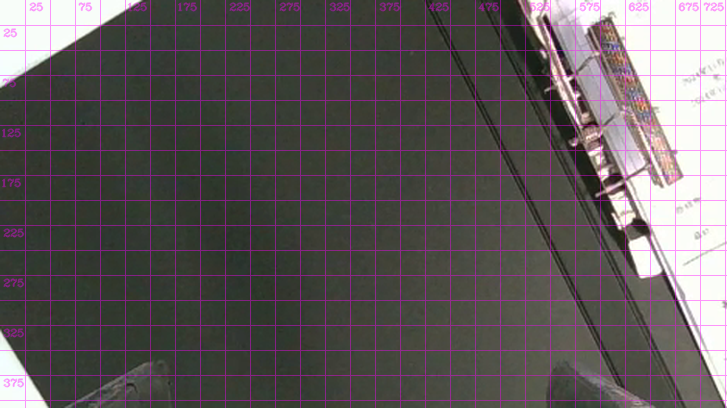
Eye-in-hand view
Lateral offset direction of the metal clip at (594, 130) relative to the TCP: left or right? Right.
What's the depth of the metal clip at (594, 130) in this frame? 27.4 cm.
